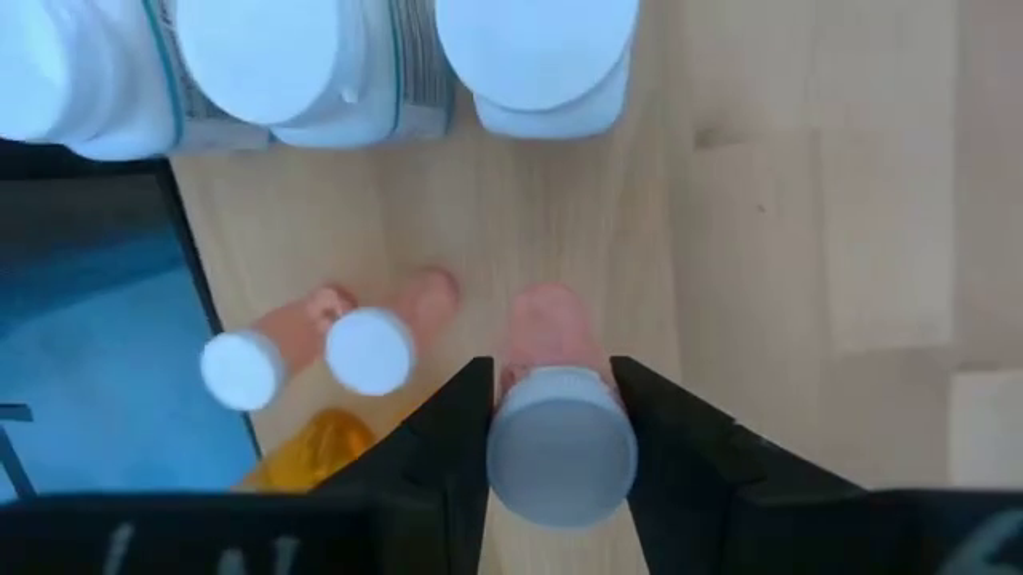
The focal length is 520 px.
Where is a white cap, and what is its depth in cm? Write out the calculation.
Position in the image: (371, 344)
Edges: (350, 312), (390, 392)
Size in pixels = sqrt((390 - 350)^2 + (392 - 312)^2) = 89 px
Actual size ≈ 2.7 cm
Distance from the camera = focal length * actual size / size in pixels = 520 * 2.7 / 89 = 15.8 cm
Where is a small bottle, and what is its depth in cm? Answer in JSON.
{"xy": [253, 358], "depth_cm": 16.4}
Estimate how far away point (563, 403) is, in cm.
8.3
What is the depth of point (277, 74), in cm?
11.2
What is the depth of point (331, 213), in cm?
21.0
